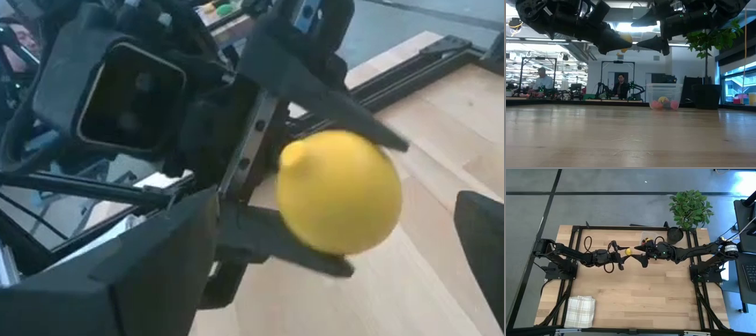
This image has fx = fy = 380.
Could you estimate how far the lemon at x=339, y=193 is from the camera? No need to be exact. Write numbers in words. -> Thirteen centimetres.
